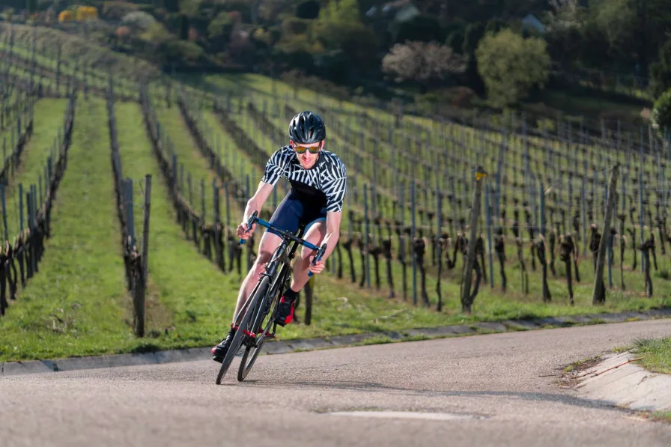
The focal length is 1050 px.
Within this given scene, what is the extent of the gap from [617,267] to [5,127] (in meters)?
52.5

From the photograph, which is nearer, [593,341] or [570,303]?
[593,341]

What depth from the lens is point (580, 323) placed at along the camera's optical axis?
689 inches

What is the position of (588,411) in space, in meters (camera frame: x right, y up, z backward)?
(1.79, -1.32, -7.40)

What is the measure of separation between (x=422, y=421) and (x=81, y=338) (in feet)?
34.7

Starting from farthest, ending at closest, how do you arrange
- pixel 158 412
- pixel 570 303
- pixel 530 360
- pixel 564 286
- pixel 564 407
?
pixel 564 286 → pixel 570 303 → pixel 530 360 → pixel 564 407 → pixel 158 412

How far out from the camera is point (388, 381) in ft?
32.8

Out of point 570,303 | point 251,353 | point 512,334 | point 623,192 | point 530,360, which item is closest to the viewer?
point 251,353

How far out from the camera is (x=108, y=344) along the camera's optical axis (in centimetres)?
1470

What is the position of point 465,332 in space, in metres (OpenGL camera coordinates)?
(2.07, -1.75, -16.77)

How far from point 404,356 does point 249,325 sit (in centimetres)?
376

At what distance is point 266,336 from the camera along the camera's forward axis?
9.75m

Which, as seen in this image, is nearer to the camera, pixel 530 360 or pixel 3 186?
pixel 530 360

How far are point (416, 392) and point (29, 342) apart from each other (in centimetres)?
814

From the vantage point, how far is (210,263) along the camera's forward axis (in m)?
32.2

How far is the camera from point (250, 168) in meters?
62.1

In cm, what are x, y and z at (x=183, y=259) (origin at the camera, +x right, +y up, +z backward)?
(-487, -116, -3375)

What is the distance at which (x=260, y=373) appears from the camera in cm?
1100

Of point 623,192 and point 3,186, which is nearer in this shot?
point 3,186

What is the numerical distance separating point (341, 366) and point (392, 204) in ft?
116

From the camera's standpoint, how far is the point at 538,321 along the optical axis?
17938mm

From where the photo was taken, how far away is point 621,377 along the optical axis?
927 centimetres

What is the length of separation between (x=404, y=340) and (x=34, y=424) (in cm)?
1052
